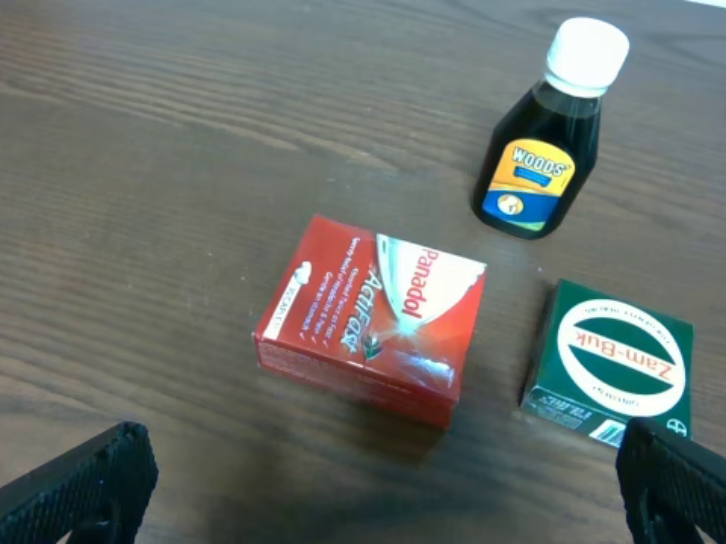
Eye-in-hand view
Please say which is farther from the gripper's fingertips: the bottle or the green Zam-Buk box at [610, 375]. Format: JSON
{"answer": "bottle"}
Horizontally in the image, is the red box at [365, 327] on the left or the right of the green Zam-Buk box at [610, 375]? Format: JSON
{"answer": "left"}
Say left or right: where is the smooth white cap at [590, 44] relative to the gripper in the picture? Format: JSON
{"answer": "right"}
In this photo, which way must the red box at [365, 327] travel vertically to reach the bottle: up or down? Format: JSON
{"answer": "up"}
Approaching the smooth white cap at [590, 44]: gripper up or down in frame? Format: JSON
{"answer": "up"}
